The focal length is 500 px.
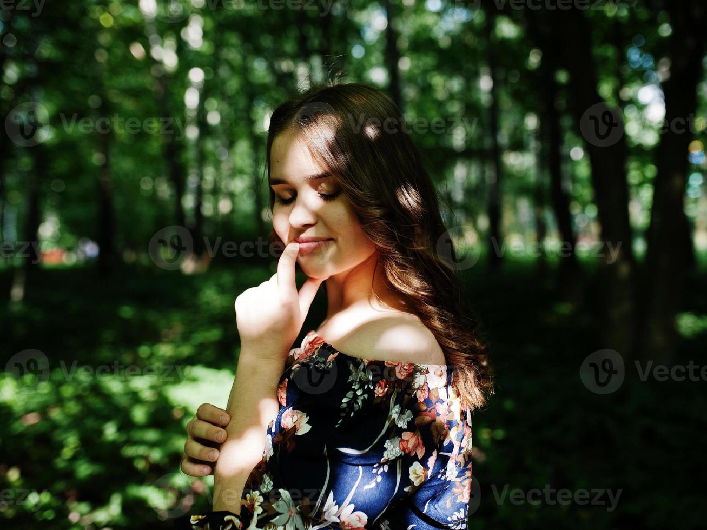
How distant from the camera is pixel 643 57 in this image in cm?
1121

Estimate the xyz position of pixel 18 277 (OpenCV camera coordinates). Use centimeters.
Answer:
(-764, 28, 1129)

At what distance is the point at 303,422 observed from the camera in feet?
3.71

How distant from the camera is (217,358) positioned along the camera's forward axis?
7275mm

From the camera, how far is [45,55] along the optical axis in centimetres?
1190

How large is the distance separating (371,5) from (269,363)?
17.5 meters

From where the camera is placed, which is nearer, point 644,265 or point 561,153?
point 644,265

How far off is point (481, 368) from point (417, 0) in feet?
56.9

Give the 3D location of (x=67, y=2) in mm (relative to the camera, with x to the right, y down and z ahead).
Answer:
(-5945, -5456, 10322)

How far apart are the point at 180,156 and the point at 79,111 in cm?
1000

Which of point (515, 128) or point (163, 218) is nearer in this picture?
point (515, 128)

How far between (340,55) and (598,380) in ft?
17.9

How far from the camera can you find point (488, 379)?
1615mm

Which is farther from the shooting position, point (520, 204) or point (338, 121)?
point (520, 204)

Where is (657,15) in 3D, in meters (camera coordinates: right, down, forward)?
(5.38, -4.41, 8.79)

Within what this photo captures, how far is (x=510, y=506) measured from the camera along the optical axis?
12.5ft

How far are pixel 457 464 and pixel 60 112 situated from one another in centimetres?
1314

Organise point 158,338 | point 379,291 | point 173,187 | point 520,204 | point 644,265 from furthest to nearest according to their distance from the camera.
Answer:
1. point 520,204
2. point 173,187
3. point 158,338
4. point 644,265
5. point 379,291

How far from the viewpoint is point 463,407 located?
134 centimetres

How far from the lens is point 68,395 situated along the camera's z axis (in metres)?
5.70

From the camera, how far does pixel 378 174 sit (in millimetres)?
1325

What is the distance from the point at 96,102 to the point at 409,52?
33.0 ft

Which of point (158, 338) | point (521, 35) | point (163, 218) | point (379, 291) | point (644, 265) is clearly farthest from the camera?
point (163, 218)
